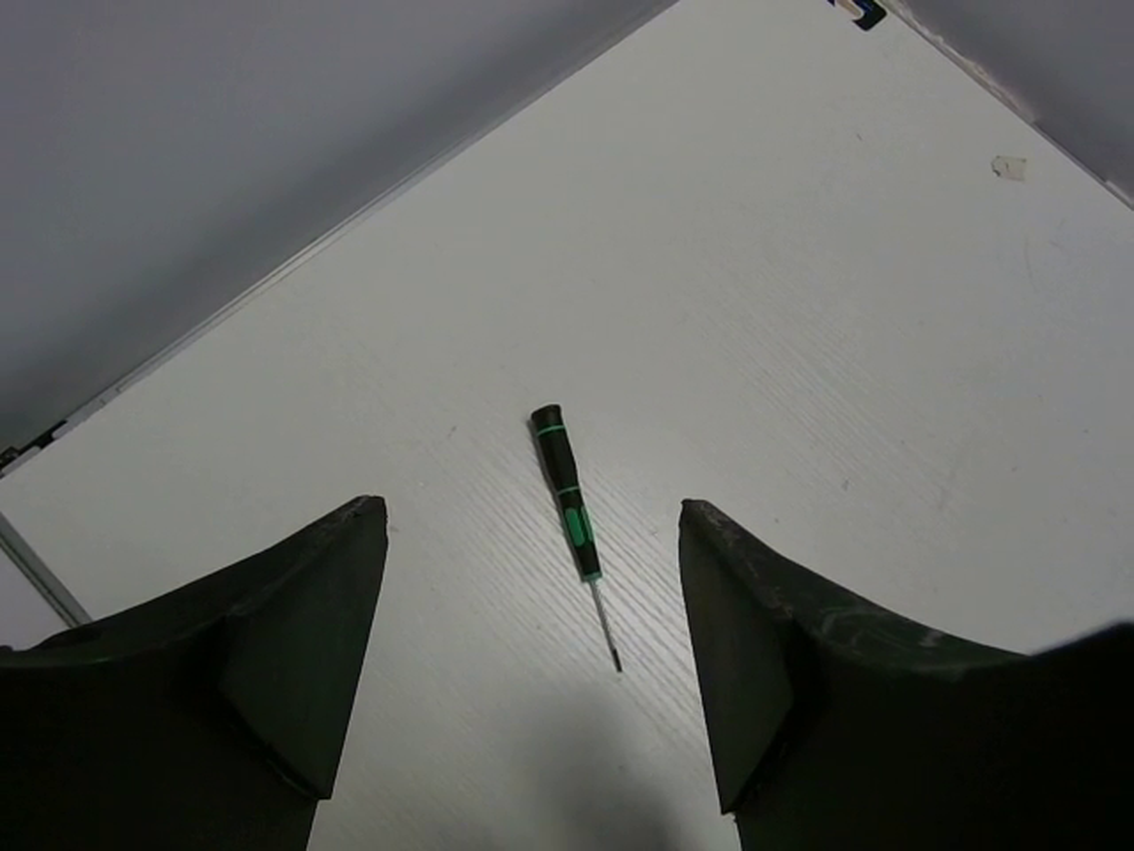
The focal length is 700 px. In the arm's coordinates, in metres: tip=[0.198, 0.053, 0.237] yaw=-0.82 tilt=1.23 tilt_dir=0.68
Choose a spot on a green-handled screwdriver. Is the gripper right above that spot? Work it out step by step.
Green-handled screwdriver: at (550, 426)
Spot straight below the gripper: (460, 607)
Gap right in the picture: about 0.043 m
Gap up in the picture: about 0.098 m
Picture right, in the arm's axes = (cos(yaw), sin(yaw)) = (cos(-0.82), sin(-0.82)) = (0.682, -0.731)
Picture up, in the arm's axes = (-sin(yaw), cos(yaw)) = (0.731, 0.682)
Move = gap right * picture right + gap up * picture up = 0.043 * (0.682, -0.731) + 0.098 * (0.731, 0.682) = (0.101, 0.035) m
New position = tip + move = (0.198, 0.053) + (0.101, 0.035) = (0.299, 0.088) m
Length of the move = sqrt(0.101^2 + 0.035^2) = 0.107 m
Lined up (within 0.02 m)? 0.107 >= 0.02, so no
